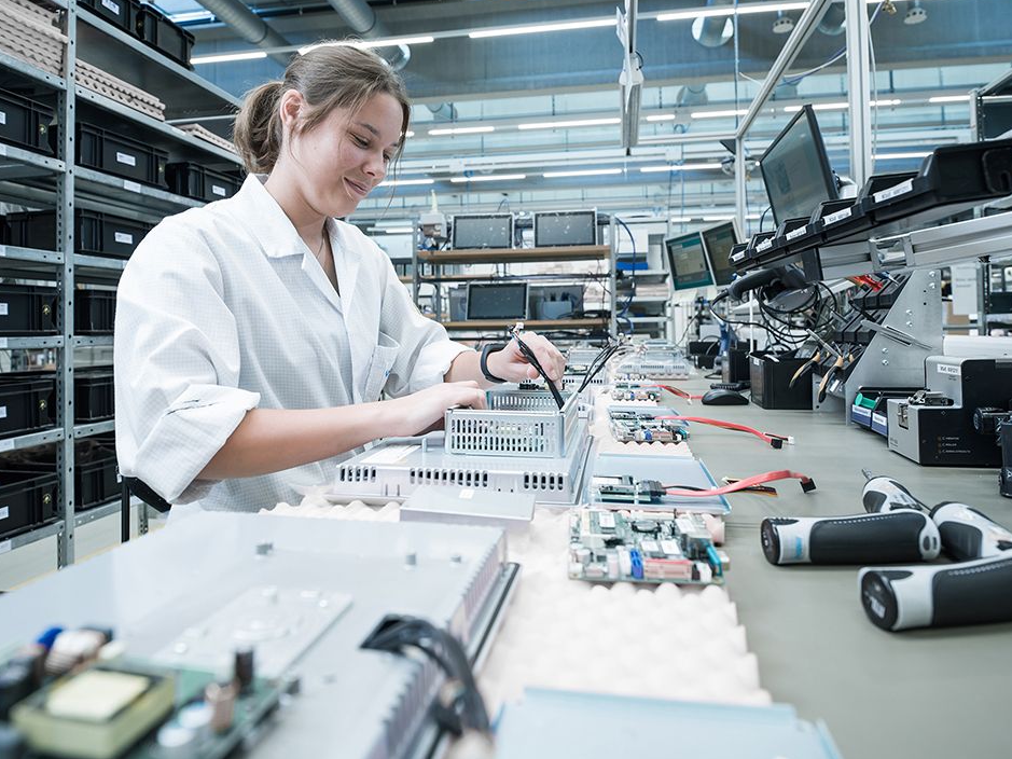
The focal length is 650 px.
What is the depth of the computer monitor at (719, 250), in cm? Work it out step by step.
Opposite edges: (716, 225), (730, 282)
Real size ≈ 31.4 cm
Apparent size = sqrt((730 - 716)^2 + (282 - 225)^2) = 59 px
Distance = focal length * real size / apparent size = 650 * 31.4 / 59 = 345.9 cm
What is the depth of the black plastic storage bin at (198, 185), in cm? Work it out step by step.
Opposite edges: (164, 167), (239, 189)
Real size ≈ 33.9 cm
Apparent size = sqrt((239 - 164)^2 + (189 - 167)^2) = 78 px
Distance = focal length * real size / apparent size = 650 * 33.9 / 78 = 282.5 cm
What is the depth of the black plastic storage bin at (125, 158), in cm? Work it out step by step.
Opposite edges: (75, 141), (163, 168)
Real size ≈ 33.9 cm
Apparent size = sqrt((163 - 75)^2 + (168 - 141)^2) = 92 px
Distance = focal length * real size / apparent size = 650 * 33.9 / 92 = 239.5 cm
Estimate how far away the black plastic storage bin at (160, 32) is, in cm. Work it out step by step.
Opposite edges: (135, 15), (192, 54)
Real size ≈ 29.3 cm
Apparent size = sqrt((192 - 135)^2 + (54 - 15)^2) = 69 px
Distance = focal length * real size / apparent size = 650 * 29.3 / 69 = 276.0 cm
